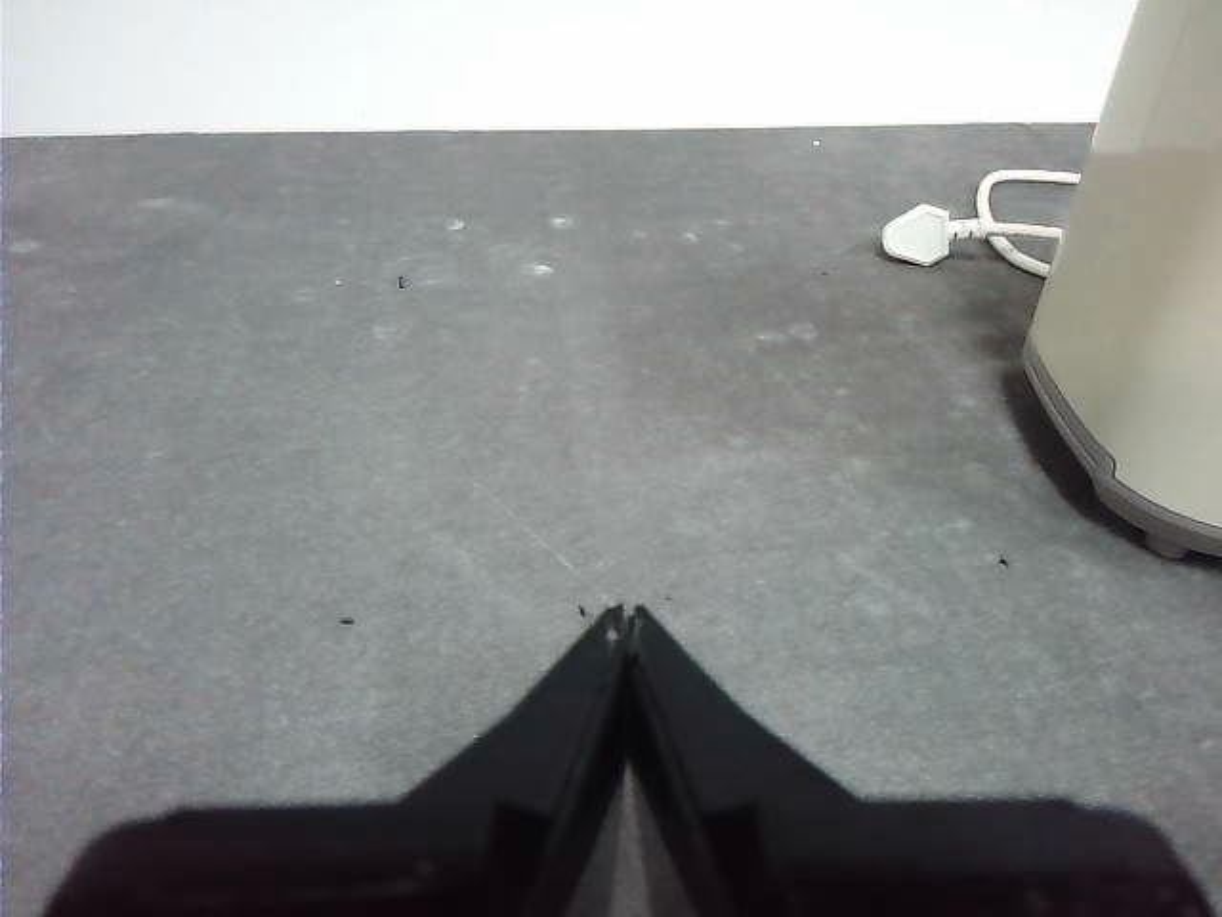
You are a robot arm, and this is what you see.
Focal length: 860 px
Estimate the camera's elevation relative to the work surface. 205 mm
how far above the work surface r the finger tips 108 mm
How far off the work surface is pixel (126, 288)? 0 mm
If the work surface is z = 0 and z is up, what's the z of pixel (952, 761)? 0 mm
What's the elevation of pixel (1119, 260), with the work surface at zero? 86 mm
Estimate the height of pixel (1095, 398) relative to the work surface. 42 mm
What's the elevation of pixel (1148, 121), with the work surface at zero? 129 mm
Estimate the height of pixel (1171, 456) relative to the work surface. 43 mm
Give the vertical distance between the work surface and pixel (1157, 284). 90 mm
